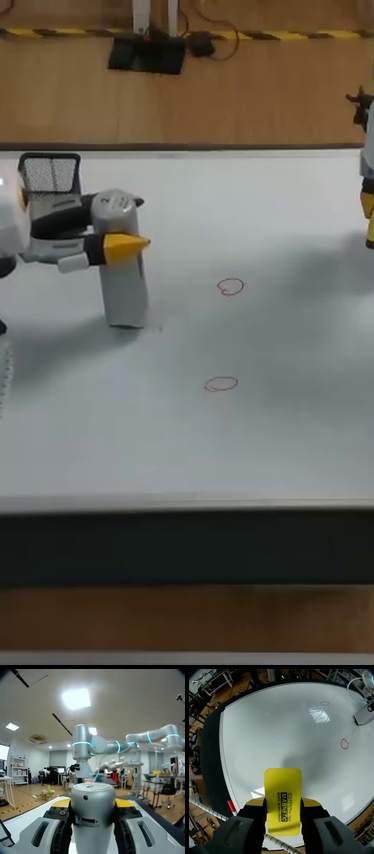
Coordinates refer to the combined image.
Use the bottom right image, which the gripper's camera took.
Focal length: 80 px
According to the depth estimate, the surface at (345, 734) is 18.2 centimetres from the camera.
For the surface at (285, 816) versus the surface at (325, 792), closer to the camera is the surface at (285, 816).
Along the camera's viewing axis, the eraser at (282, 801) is 9.0 centimetres out.
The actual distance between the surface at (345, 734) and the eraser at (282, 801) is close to 25.3 centimetres.
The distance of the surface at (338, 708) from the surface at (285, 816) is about 34.7 centimetres.
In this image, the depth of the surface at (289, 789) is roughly 9.3 centimetres.
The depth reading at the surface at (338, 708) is 19.3 centimetres.
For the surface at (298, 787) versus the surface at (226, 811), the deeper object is the surface at (226, 811).
